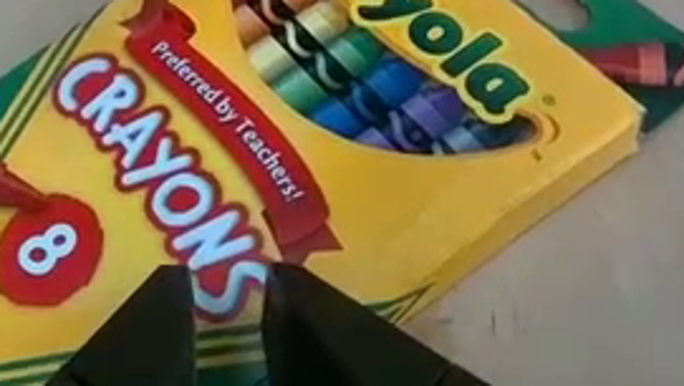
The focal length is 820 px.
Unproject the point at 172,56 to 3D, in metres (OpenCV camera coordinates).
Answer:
(-0.026, -0.021, 0.126)

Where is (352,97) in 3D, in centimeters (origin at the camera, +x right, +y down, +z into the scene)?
(0.1, -1.4, 11.9)

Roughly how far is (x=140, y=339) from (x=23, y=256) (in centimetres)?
4.3

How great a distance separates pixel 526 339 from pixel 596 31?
0.162 feet

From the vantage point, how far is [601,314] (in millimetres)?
119

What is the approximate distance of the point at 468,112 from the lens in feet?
0.39

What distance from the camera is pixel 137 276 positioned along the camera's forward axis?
112 mm

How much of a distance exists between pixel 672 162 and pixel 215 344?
0.227 ft

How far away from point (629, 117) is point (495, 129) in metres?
0.02

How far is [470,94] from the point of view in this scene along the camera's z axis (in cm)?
11.9

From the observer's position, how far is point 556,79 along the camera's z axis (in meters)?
0.12

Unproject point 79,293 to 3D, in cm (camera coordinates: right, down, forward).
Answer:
(-3.7, 1.4, 11.2)

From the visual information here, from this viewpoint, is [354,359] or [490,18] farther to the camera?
[490,18]

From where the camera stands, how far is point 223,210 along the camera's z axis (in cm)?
11.4

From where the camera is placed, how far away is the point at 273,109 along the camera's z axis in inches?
4.72

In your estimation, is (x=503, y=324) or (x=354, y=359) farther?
(x=503, y=324)

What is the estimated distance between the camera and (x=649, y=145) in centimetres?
12.9

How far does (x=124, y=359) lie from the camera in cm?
7.6
